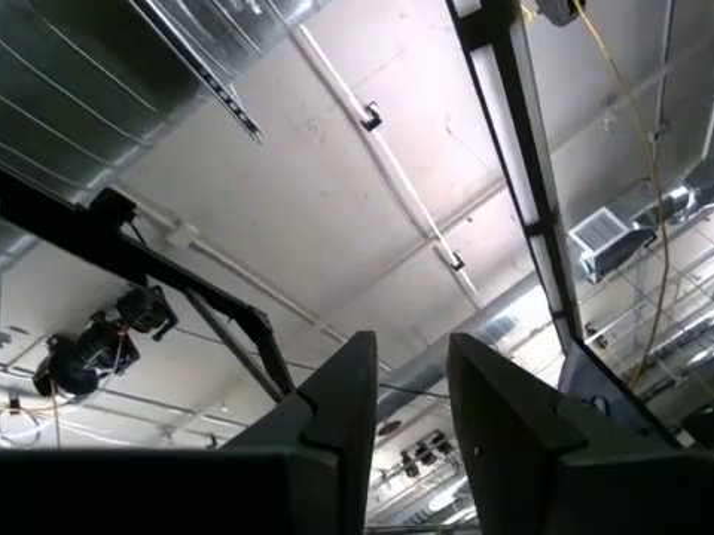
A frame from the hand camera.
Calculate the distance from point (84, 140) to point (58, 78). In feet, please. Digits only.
0.6
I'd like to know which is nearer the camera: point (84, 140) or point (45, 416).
point (84, 140)
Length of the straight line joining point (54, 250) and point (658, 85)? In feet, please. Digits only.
12.6
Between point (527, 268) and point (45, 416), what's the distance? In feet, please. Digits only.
11.9
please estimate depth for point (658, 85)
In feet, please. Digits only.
10.8
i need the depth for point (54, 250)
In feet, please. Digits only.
7.5
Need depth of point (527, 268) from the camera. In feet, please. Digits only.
13.4
